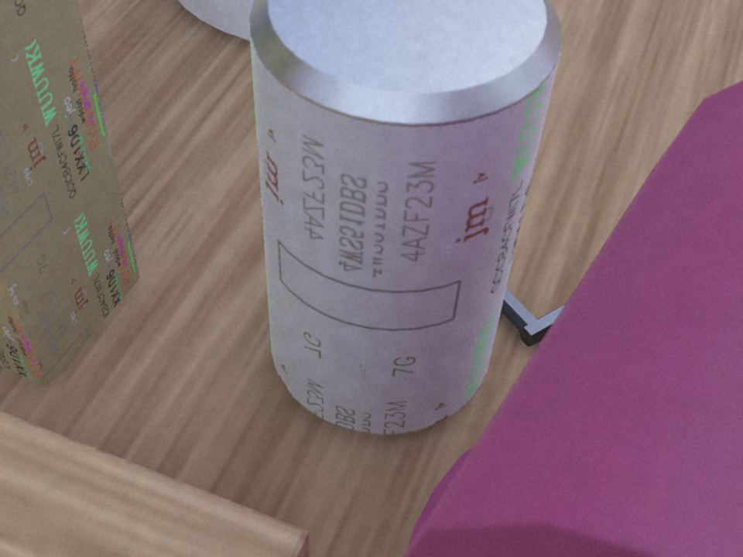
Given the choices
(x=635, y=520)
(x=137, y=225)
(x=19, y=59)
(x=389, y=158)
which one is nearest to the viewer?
(x=635, y=520)

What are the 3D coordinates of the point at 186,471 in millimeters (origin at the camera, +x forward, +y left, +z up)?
(264, 51, -53)

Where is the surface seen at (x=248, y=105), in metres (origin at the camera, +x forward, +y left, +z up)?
(0.364, 0.046, 0.066)

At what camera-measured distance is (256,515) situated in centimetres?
22.5

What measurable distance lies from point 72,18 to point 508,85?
10.9 centimetres

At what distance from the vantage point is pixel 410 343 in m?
0.236

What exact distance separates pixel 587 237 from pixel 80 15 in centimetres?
17.9

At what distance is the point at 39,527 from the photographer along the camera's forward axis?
221 millimetres

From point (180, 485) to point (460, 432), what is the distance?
0.278 feet

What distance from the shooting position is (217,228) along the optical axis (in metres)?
0.323

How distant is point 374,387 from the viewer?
25.1cm

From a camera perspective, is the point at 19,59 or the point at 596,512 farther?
the point at 19,59

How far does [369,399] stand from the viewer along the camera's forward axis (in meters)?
0.255

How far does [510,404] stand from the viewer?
135 millimetres

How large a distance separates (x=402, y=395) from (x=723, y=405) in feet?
0.487

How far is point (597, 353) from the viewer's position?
0.129 metres

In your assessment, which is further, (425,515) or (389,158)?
(425,515)

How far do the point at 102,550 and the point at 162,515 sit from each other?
1.5 centimetres

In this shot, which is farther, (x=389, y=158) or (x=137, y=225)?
(x=137, y=225)

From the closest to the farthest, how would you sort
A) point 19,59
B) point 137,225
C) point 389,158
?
point 389,158 → point 19,59 → point 137,225

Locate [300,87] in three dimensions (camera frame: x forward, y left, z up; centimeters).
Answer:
(18.6, 1.4, 3.7)

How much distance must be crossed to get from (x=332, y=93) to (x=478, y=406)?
0.419 feet

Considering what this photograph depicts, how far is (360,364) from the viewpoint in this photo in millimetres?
244
